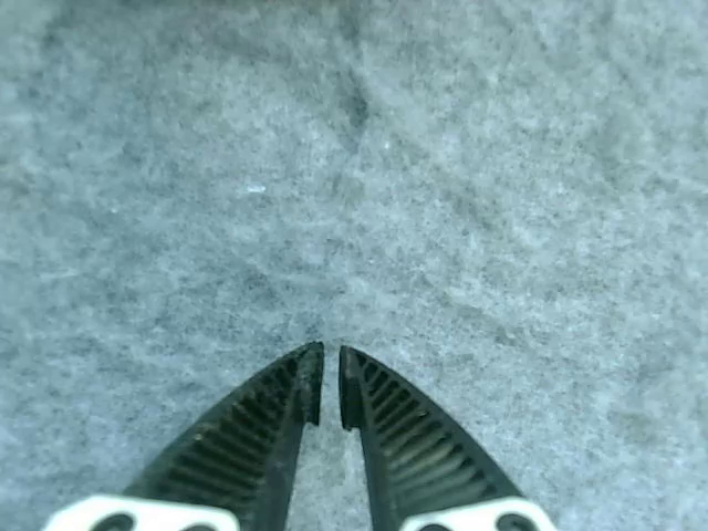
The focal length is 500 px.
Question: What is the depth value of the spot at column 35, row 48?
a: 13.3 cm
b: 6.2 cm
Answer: a

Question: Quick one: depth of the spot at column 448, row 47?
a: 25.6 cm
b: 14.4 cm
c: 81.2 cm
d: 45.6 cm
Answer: b

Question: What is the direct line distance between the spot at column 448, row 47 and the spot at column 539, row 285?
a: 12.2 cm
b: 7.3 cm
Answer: b

